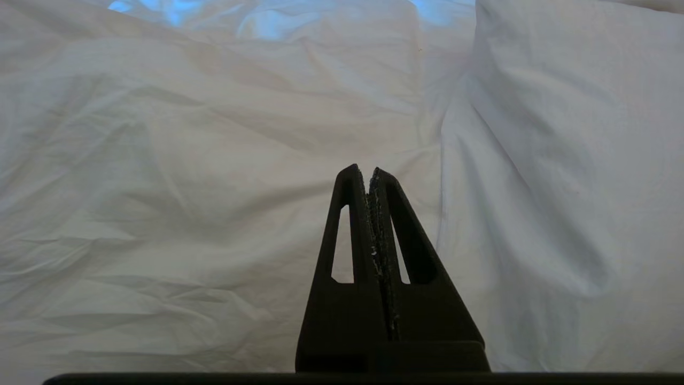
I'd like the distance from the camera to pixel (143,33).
It's about 49.9 cm away.
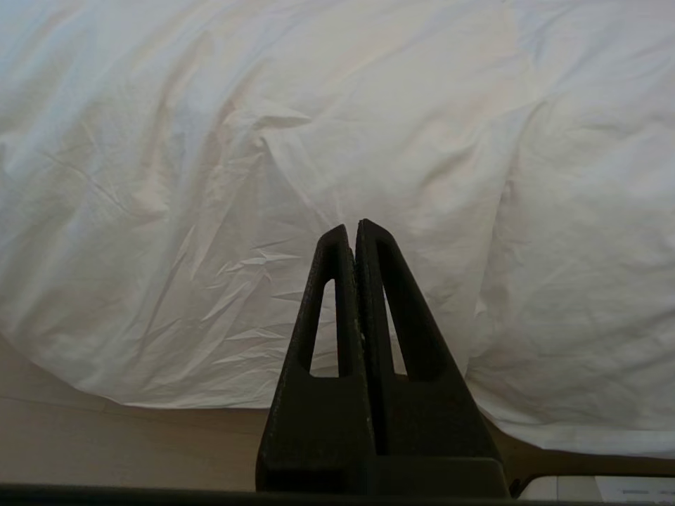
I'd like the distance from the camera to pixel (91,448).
It's about 81.8 cm away.
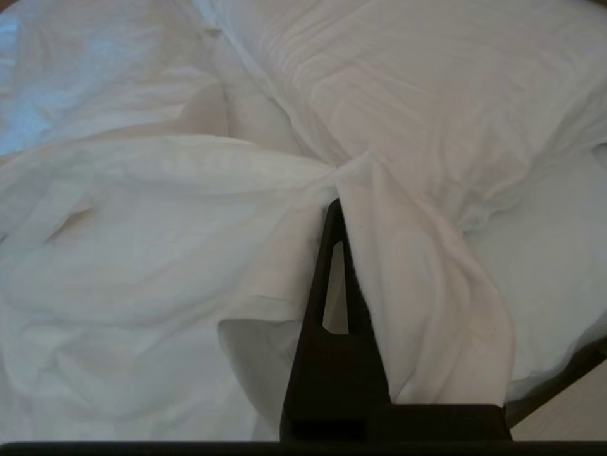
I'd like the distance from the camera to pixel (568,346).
It's about 44.3 cm away.
